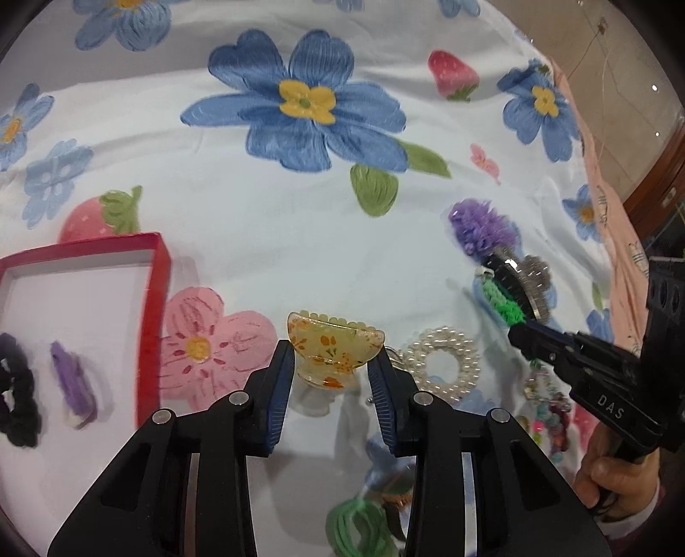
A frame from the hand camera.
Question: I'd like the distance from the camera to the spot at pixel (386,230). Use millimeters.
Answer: 214mm

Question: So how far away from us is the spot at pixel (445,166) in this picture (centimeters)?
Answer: 31.0cm

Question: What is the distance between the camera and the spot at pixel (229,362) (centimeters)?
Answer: 13.6cm

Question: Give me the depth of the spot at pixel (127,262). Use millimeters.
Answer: 143mm

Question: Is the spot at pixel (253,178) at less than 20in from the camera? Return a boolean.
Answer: true

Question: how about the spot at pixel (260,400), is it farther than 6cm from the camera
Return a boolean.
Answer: true

